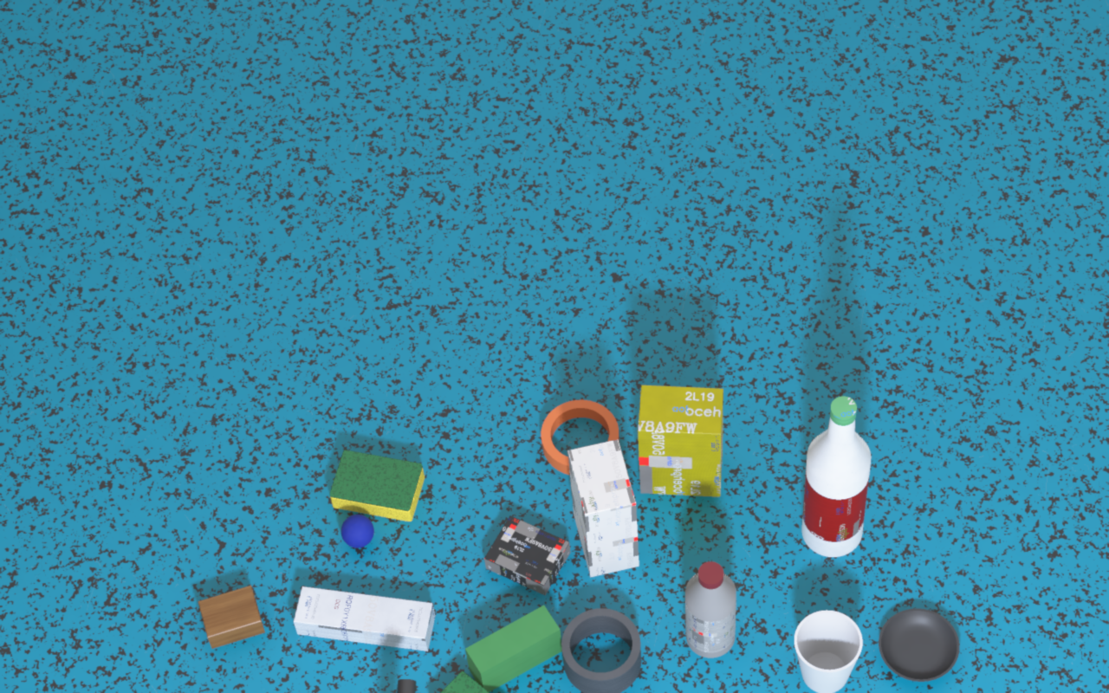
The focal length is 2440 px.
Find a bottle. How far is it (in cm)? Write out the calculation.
Position in the image: (710, 612)
Opposite edges: (685, 609), (735, 609)
Size in the image = 735 - 685 = 50 px
Actual size ~ 5.8 cm
Depth = focal length * actual size / size in the image = 2440 * 5.8 / 50 = 283.0 cm
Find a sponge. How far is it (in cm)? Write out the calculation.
Position in the image: (377, 485)
Opposite edges: (335, 477), (419, 493)
Size in the image = sqrt((419 - 335)**2 + (493 - 477)**2) = 86 px
Actual size ~ 11.1 cm
Depth = focal length * actual size / size in the image = 2440 * 11.1 / 86 = 314.9 cm
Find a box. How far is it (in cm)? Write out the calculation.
Position in the image: (680, 440)
Opposite edges: (639, 439), (722, 442)
Size in the image = sqrt((722 - 639)**2 + (442 - 439)**2) = 83 px
Actual size ~ 10.2 cm
Depth = focal length * actual size / size in the image = 2440 * 10.2 / 83 = 299.9 cm
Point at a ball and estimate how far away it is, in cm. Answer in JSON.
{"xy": [357, 531], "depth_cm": 305.3}
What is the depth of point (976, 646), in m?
2.969
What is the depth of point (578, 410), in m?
3.156
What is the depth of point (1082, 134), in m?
3.373
